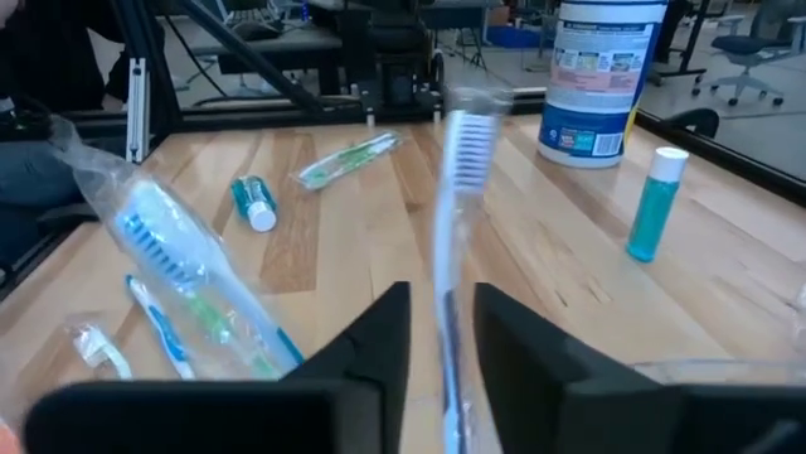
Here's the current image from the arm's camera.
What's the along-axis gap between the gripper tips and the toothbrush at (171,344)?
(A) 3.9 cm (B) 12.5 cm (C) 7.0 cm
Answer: (B) 12.5 cm
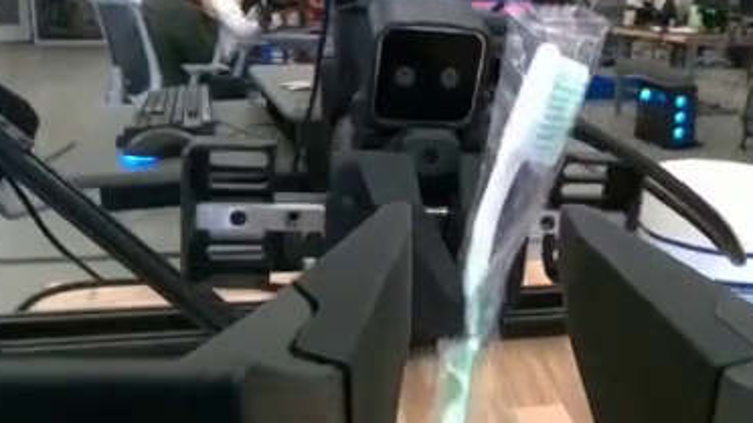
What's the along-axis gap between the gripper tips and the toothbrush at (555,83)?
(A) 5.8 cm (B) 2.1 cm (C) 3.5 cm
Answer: (A) 5.8 cm
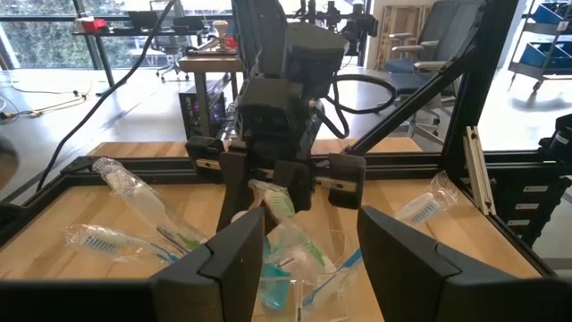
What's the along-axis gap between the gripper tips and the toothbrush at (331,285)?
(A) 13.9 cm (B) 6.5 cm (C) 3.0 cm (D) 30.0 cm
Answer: (A) 13.9 cm
